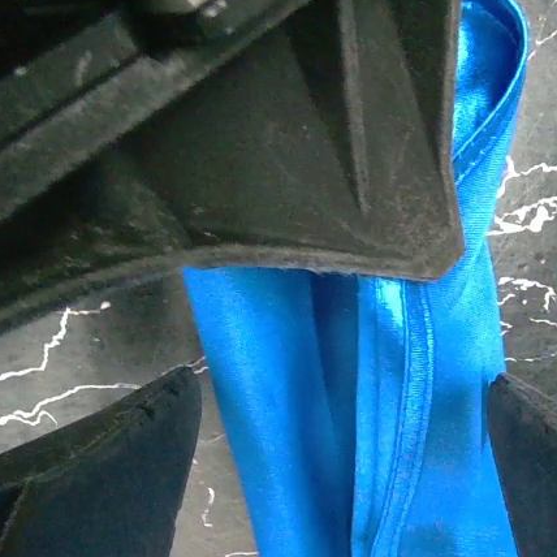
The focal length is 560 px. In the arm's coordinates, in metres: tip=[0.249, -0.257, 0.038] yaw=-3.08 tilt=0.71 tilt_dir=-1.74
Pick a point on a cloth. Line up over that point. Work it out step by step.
Cloth: at (354, 359)
Where the gripper would land: (334, 369)
Gap right in the image ≈ 0.004 m
Gap up in the image ≈ 0.004 m
Image right, in the arm's axes = (cos(yaw), sin(yaw)) = (cos(-3.08), sin(-3.08)) = (-0.998, -0.062)
Image up, in the arm's axes = (-sin(yaw), cos(yaw)) = (0.062, -0.998)
Move = gap right × image right + gap up × image up = 0.004 × (-0.998, -0.062) + 0.004 × (0.062, -0.998) = (-0.004, -0.004) m
Goal = tip + move = (0.249, -0.257) + (-0.004, -0.004) = (0.245, -0.261) m
Distance to move = √((-0.004)² + (-0.004)²) = 0.006 m
Lined up before moving (within 0.02 m)? 0.006 < 0.02, so yes
